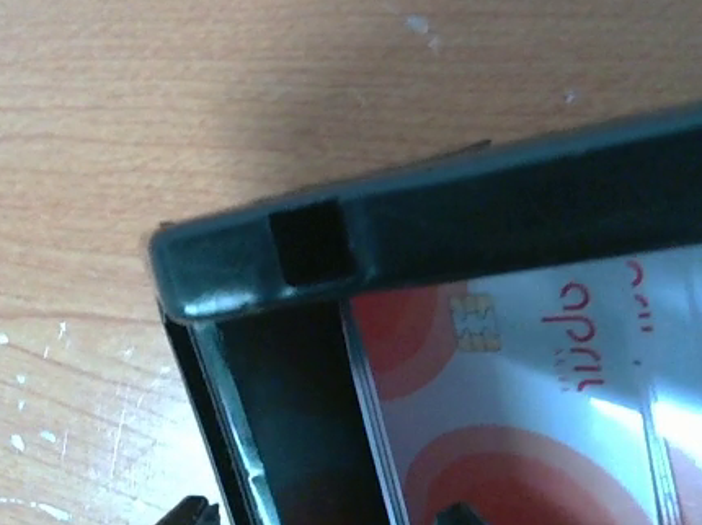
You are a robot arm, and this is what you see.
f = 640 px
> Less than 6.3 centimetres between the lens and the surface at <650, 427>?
No
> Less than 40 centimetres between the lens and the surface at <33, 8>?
Yes
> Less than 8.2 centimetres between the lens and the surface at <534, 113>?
No
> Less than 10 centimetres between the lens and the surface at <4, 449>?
No
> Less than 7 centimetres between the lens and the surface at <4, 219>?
No
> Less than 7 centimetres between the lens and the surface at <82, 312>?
No
